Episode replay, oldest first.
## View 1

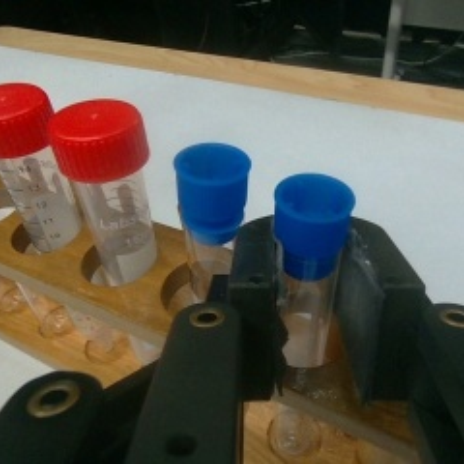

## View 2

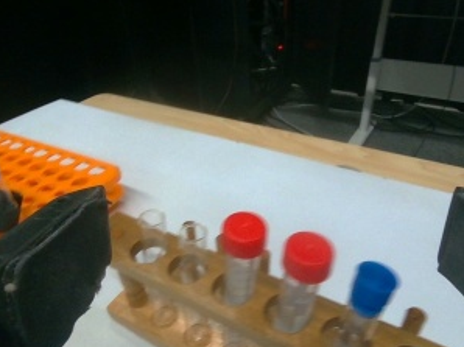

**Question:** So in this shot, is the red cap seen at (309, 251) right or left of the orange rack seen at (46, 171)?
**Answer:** Right.

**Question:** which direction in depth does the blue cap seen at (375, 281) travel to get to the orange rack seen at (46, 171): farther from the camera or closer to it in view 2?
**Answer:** Farther.

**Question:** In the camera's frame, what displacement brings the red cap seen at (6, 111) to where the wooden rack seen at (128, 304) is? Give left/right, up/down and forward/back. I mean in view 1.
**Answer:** Right by 0.025 m, down by 0.049 m and forward by 0.013 m.

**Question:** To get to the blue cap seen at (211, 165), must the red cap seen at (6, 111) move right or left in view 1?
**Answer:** Right.

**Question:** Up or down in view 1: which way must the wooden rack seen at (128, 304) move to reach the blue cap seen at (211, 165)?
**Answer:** Up.

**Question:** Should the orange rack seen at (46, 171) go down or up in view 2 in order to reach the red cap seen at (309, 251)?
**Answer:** Down.

